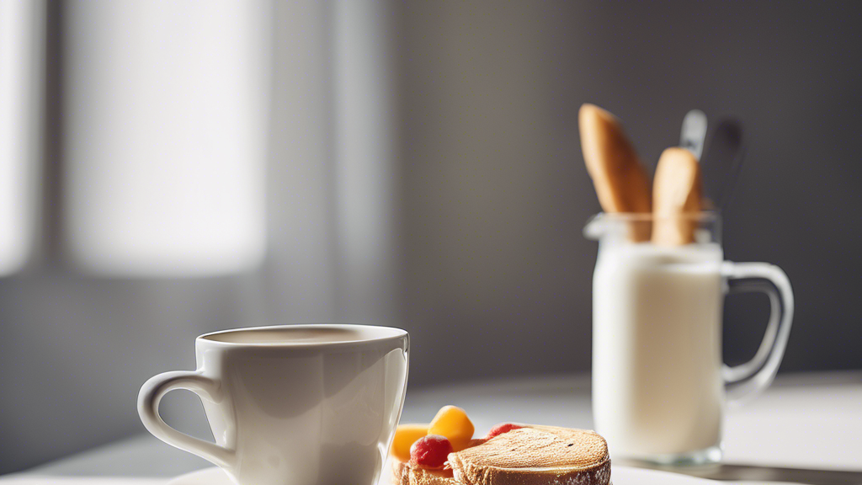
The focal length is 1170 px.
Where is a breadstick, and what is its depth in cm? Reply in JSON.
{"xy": [614, 167], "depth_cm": 60.3}
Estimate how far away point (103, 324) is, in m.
0.757
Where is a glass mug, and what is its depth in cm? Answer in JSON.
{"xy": [673, 337], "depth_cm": 59.1}
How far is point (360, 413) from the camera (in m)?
0.464
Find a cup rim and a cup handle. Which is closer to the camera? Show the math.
Cup rim: pixel (380, 338), depth ≈ 47.3 cm
Cup handle: pixel (775, 327), depth ≈ 64.8 cm
Comparison: 47.3 < 64.8
Answer: cup rim
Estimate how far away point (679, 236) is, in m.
0.595
